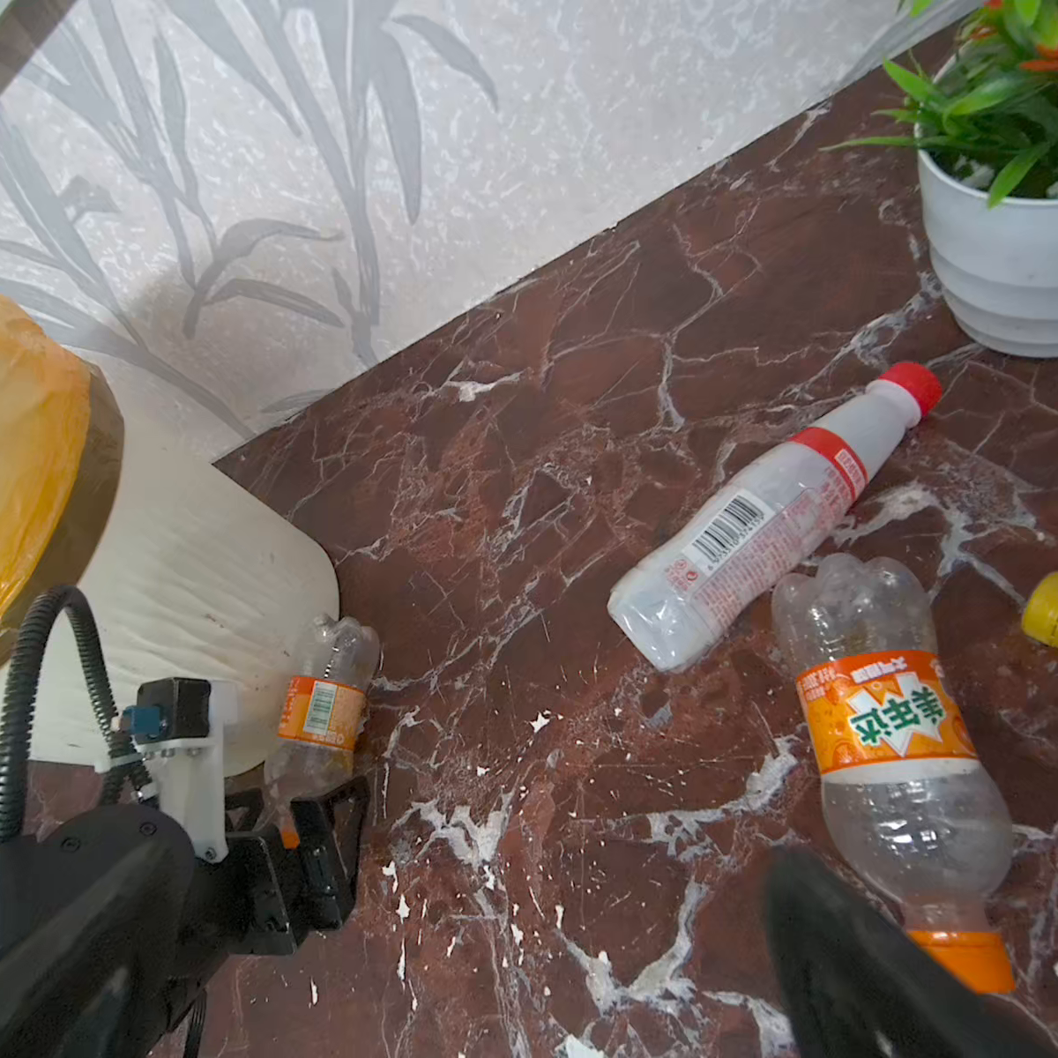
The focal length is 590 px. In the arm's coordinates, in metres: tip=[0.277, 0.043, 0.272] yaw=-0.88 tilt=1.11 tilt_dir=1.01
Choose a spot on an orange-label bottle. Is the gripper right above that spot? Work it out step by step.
Orange-label bottle: pixel (880, 707)
Going straight down, the gripper lands at: (762, 911)
Gap right in the picture ~ 0.070 m
Gap up in the picture ~ 0.066 m
Picture right, in the arm's axes = (cos(yaw), sin(yaw)) = (cos(-0.88), sin(-0.88)) = (0.637, -0.771)
Picture up, in the arm's axes = (-sin(yaw), cos(yaw)) = (0.771, 0.637)
Move = gap right * picture right + gap up * picture up = 0.070 * (0.637, -0.771) + 0.066 * (0.771, 0.637) = (0.095, -0.012) m
Goal = tip + move = (0.277, 0.043) + (0.095, -0.012) = (0.372, 0.031) m
Distance to move = sqrt(0.095**2 + (-0.012)**2) = 0.096 m
Lined up (within 0.02 m)? 0.096 >= 0.02, so no
